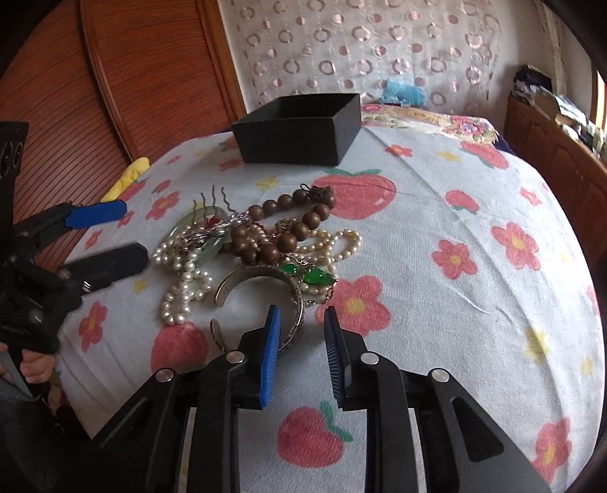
> Check whether the distance from the camera to the point at 128,115 is below 52 inches.
yes
> Check whether the distance from the camera to the point at 382,251 is below 3.5 inches.
no
> Check whether the distance from the camera to the point at 186,184 is below 20 inches.
yes
> Check whether the distance from the camera to the point at 242,306 is below 3 inches.
no
> Check whether the distance from the camera to the point at 291,124 is below 4 inches.
no
> Check whether the distance from the camera to the point at 400,236 is below 9 inches.
yes
> Compute the depth of the point at 249,115 in camera coordinates.
10.2 inches
